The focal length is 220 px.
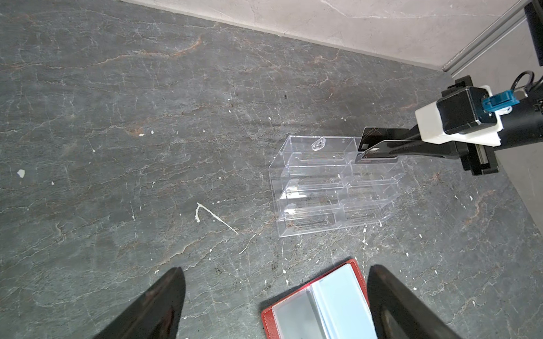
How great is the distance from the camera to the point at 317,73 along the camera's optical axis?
18.97 inches

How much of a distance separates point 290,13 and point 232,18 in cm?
13.4

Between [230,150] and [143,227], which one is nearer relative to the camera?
[143,227]

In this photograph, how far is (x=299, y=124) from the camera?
41.2cm

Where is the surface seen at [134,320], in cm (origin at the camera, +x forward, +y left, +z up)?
(6.7, 4.0, -4.1)

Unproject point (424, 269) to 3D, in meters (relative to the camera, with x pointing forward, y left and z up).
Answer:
(0.372, -0.262, -0.159)

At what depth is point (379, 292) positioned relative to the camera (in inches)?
3.39

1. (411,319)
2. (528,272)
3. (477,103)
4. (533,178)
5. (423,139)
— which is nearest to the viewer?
(411,319)

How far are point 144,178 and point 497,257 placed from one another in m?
0.655

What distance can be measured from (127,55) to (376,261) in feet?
1.695

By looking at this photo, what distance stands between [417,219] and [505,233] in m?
0.241

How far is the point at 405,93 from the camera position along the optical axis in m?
0.553

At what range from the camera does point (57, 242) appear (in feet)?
0.828

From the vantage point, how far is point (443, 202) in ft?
1.461

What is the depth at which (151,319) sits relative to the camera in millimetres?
74

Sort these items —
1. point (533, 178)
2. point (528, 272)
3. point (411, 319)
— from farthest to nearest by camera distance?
point (533, 178)
point (528, 272)
point (411, 319)

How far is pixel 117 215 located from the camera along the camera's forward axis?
27.7 cm

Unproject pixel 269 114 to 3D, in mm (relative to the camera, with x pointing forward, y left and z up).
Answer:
(400, 3, 97)

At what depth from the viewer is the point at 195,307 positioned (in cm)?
26.5

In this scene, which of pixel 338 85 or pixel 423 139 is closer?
pixel 423 139

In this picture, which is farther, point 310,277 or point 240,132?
point 240,132

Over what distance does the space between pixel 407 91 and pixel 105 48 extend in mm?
666

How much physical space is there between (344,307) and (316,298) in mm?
43
